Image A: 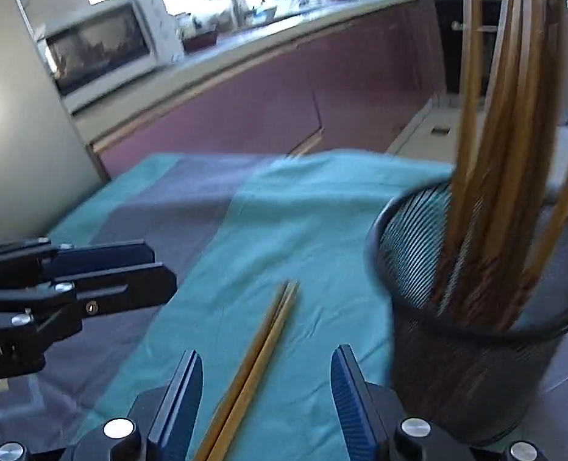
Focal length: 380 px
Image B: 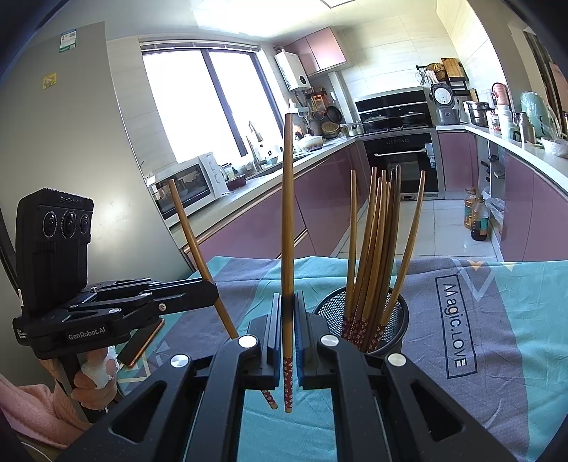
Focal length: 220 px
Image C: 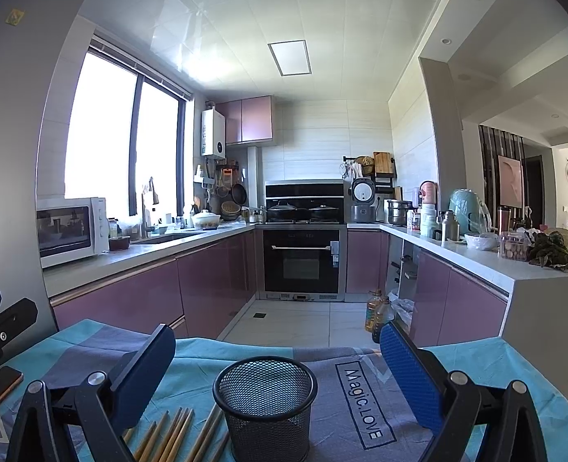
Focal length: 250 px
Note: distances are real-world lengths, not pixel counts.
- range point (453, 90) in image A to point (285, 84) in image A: 156.8 cm
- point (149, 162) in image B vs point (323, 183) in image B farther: point (323, 183) in image B
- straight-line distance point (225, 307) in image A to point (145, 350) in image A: 6.4 cm
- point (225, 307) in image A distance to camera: 25.1 cm
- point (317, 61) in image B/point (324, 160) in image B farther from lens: point (317, 61) in image B
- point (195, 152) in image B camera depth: 141.7 cm
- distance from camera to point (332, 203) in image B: 163.6 cm
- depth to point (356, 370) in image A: 10.0 cm
